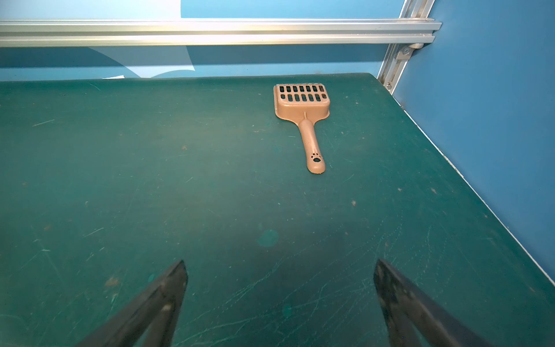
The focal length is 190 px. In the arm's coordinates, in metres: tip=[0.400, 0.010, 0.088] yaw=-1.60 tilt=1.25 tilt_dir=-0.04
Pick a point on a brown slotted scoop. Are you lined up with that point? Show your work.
Brown slotted scoop: at (303, 102)
Where the gripper would land, going straight down: (273, 315)
Error right in the image: about 0.042 m
Error up in the image: about 0.253 m
Image right, in the arm's axes = (cos(yaw), sin(yaw)) = (cos(-1.60), sin(-1.60)) = (-0.029, -1.000)
Image up, in the arm's axes = (-sin(yaw), cos(yaw)) = (1.000, -0.029)
Move = error right * image right + error up * image up = 0.042 * (-0.029, -1.000) + 0.253 * (1.000, -0.029) = (0.252, -0.049) m
Target = tip + move = (0.400, 0.010) + (0.252, -0.049) = (0.652, -0.039) m
Length of the move = sqrt(0.252^2 + (-0.049)^2) = 0.257 m
Lined up (within 0.02 m)? 0.257 >= 0.02, so no
